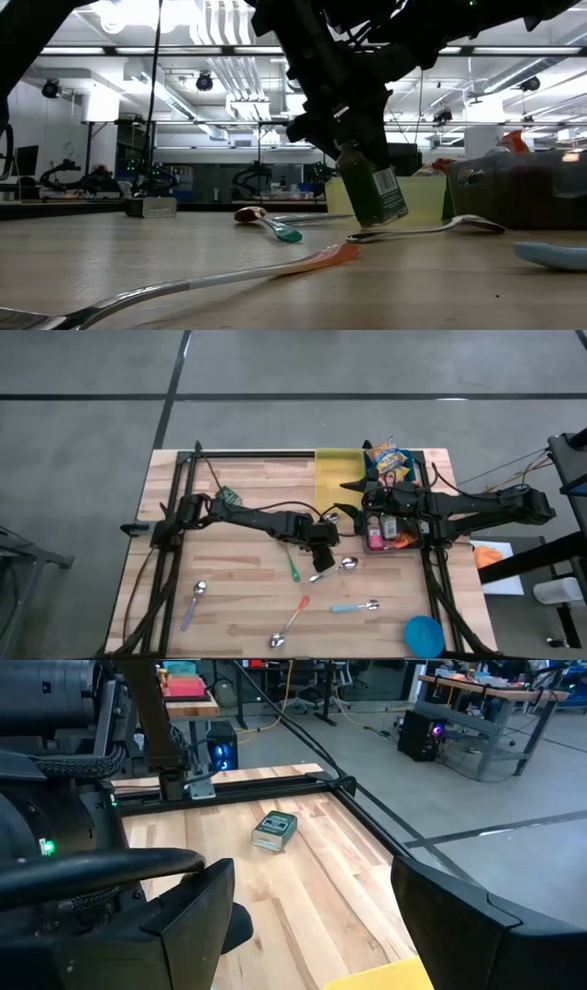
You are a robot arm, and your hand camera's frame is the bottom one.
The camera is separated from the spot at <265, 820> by 0.56 metres.
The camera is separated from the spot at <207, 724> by 1.56 metres.
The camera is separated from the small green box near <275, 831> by 0.53 metres.
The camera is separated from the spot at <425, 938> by 0.09 metres.
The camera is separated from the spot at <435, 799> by 2.66 metres.
